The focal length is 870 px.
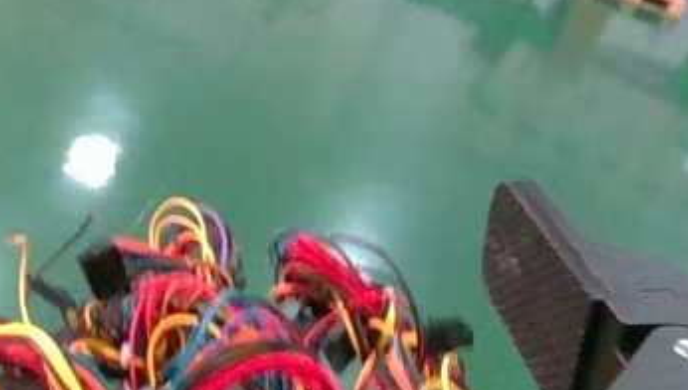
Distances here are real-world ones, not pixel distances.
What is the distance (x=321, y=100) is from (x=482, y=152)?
23.61 inches

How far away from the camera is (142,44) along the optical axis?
2.933m

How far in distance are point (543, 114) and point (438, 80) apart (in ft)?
1.492

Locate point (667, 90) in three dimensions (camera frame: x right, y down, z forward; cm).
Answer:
(147.7, -49.8, 445.1)

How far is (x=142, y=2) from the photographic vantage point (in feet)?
10.568

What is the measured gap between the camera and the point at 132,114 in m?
2.538

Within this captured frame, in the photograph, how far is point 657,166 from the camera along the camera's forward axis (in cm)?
373.0

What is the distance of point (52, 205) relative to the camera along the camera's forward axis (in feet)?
6.744

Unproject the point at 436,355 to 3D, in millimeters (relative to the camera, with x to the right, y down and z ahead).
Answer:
(34, 62, 356)

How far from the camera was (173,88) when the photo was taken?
2.777 metres

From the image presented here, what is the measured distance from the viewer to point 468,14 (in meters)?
4.392

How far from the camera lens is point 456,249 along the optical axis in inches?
103.77

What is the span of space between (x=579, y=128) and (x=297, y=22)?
3.971 feet

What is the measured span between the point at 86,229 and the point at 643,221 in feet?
6.708

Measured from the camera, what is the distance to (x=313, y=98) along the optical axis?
3.104 metres

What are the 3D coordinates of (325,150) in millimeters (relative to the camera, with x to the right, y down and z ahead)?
(-71, -144, 2831)
